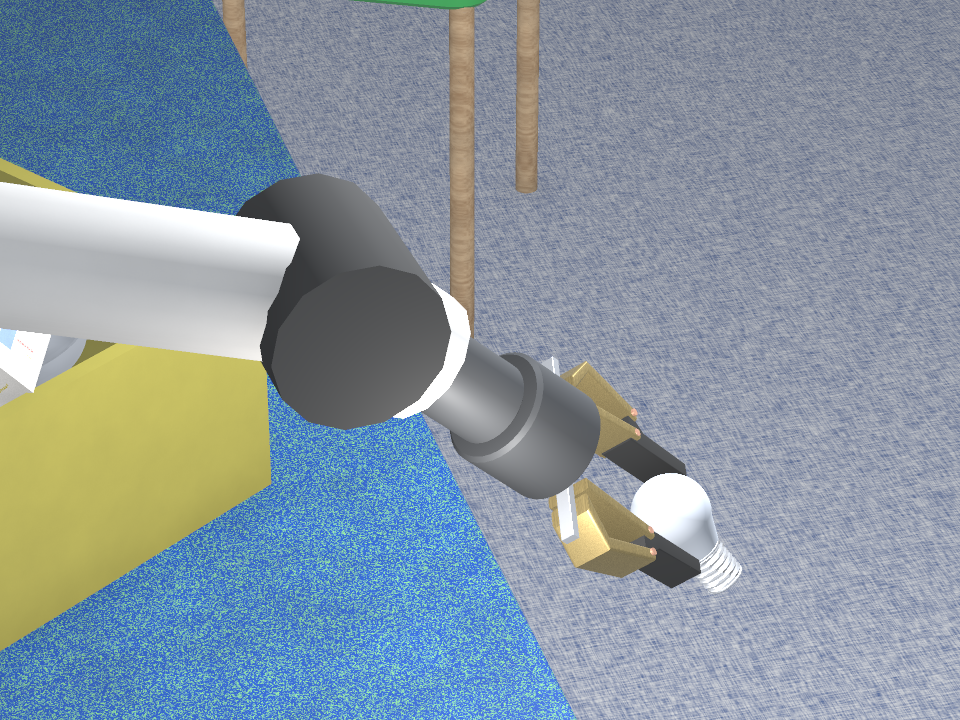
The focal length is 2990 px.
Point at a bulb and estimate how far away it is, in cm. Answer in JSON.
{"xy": [687, 526], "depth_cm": 175.9}
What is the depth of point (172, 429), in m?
2.011
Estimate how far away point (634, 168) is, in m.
3.869
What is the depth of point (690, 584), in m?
3.094
